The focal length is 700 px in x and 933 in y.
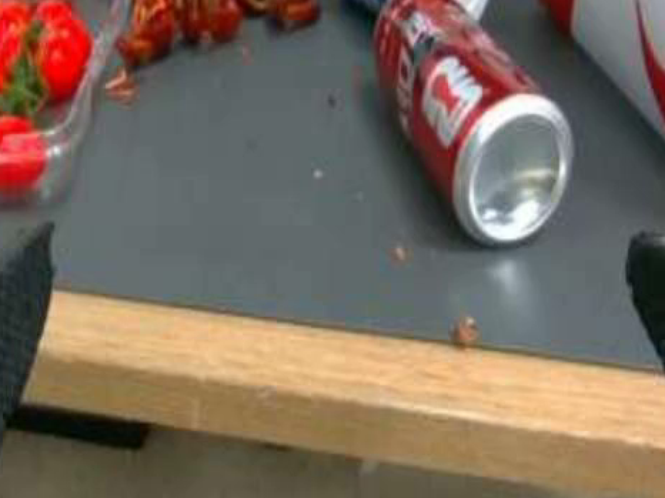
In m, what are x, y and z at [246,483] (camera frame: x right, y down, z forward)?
(-0.149, 0.300, 1.184)

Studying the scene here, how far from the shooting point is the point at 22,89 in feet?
1.24

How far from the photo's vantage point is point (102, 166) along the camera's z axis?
1.176 feet

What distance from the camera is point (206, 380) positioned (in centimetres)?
25.5

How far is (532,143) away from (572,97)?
0.15 m

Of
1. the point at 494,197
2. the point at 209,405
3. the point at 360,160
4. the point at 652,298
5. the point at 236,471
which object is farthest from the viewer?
the point at 236,471

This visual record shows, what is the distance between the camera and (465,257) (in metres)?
0.32

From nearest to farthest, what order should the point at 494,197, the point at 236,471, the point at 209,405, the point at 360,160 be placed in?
the point at 209,405
the point at 494,197
the point at 360,160
the point at 236,471

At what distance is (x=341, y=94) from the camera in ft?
1.41

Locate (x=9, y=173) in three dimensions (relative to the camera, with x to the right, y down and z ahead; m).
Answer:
(-0.154, -0.027, 0.317)

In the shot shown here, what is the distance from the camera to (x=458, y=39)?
341mm

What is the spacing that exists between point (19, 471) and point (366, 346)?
3.544ft

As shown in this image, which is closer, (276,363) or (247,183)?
(276,363)

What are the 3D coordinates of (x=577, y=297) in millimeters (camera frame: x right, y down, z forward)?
(102, 15, 299)

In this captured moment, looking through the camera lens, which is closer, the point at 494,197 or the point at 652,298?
the point at 652,298

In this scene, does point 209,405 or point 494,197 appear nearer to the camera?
point 209,405

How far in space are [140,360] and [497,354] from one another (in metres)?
0.14

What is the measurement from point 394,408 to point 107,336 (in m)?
0.11

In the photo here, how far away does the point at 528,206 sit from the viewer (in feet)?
1.03

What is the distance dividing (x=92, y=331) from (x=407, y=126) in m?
0.18

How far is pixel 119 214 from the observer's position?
1.071 feet

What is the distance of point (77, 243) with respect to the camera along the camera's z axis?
31.1cm

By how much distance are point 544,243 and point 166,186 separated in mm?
185
